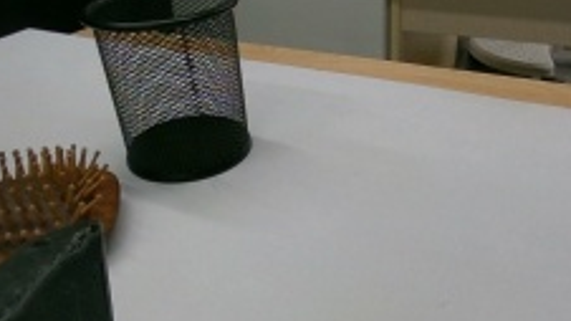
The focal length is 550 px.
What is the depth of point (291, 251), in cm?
27.1
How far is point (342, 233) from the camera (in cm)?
28.1
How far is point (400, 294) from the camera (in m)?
0.241
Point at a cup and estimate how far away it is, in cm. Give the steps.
Location: (175, 79)
Edges: (110, 88), (241, 76)
Span in the image = √((241 - 110)² + (88 - 76)²) = 132 px
True span ≈ 7.5 cm
Depth = focal length × true span / span in the image = 550 × 7.5 / 132 = 31.2 cm
